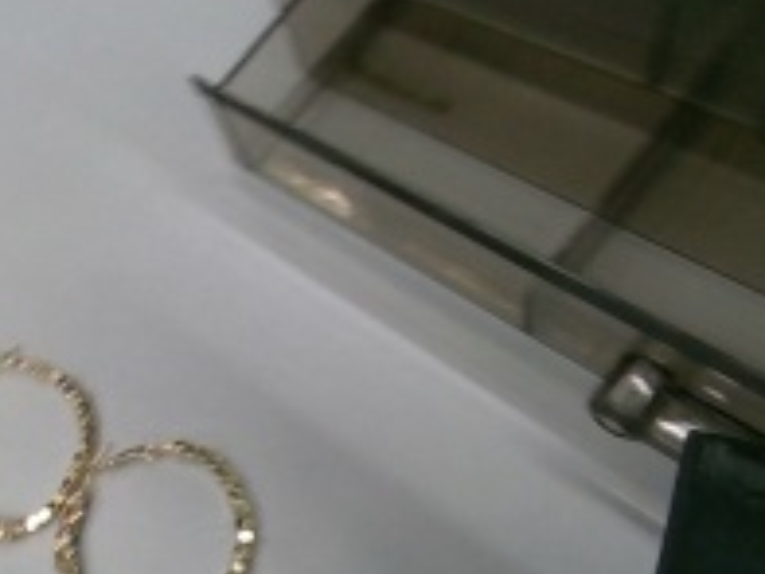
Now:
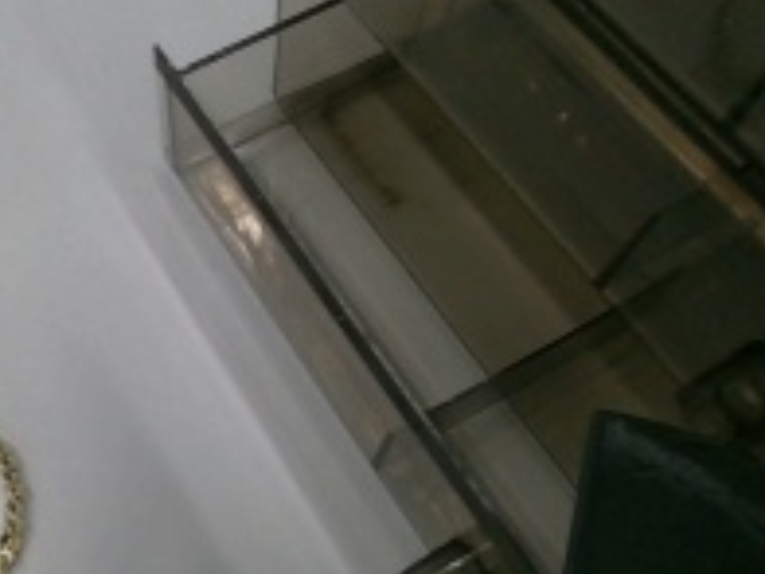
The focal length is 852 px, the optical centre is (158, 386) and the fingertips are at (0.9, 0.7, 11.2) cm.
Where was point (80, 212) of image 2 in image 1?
[184, 238]
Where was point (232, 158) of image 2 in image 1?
[294, 132]
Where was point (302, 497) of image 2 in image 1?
[473, 384]
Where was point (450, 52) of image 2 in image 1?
out of view
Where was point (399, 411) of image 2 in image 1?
[528, 271]
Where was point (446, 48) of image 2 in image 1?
out of view
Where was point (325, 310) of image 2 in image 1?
[426, 217]
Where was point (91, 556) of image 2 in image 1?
[316, 507]
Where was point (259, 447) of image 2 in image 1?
[417, 358]
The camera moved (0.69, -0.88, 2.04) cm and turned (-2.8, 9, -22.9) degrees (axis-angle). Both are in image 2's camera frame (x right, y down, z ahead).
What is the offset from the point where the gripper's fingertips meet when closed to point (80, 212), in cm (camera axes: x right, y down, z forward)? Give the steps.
In image 1: (184, 238)
Lens distortion: small
Without the rotation = (184, 238) rotated by (2.8, -9, 22.9) degrees = (118, 191)
Shift in x = 118 − 80 = 38 px
Pixels from centre = 118 − 158 = -40 px
Depth = (focal length × move right − pixels from centre × move ahead) / shift = (852 × 0.69 − (-40) × 2.04) / 38 = (587.88 − (-81.6)) / 38 = 669.48 / 38 = 17.6 cm
Right of the camera = (x − centre x) × depth / focal length = (80 − 158) × 17.6 / 852 = -1.6 cm
Down from the camera = (y − centre y) × depth / focal length = (212 − 386) × 17.6 / 852 = -3.6 cm
Offset = (right, down, depth) − fingertips = (-1.6, -3.6, 17.6) − (0.9, 0.7, 11.2) = (-2.5, -4.3, 6.4) cm
Between the fingers? no
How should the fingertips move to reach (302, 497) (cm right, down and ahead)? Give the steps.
In image 1: (473, 384)
Lens distortion: small
Without the rotation = (473, 384) rotated by (2.8, -9, 22.9) degrees = (316, 436)
Shift in y = 436 − 497 = -61 px
Pixels from centre = 436 − 386 = 50 px
Depth = (focal length × move down − pixels from centre × move ahead) / shift = (852 × (-0.88) − 50 × 2.04) / (-61) = (-749.76 − 102) / (-61) = -851.76 / (-61) = 14.0 cm
Right of the camera = (x − centre x) × depth / focal length = (302 − 158) × 14.0 / 852 = 2.4 cm
Down from the camera = (y − centre y) × depth / focal length = (497 − 386) × 14.0 / 852 = 1.8 cm
Offset = (right, down, depth) − fingertips = (2.4, 1.8, 14.0) − (0.9, 0.7, 11.2) = (1.5, 1.1, 2.8) cm
Between the fingers? no
